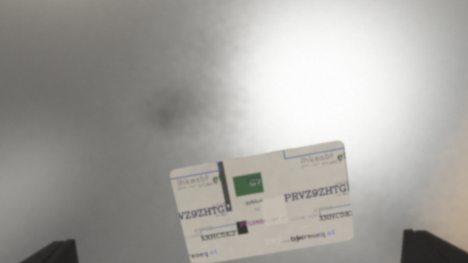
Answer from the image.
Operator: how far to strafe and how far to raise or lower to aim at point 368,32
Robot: Move the gripper 0.059 meters right and 0.061 meters up.
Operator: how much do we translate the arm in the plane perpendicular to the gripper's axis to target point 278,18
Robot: Move 0.019 meters right and 0.067 meters up to align with point 278,18.
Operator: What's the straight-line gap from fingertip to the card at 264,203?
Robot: approx 0.093 meters
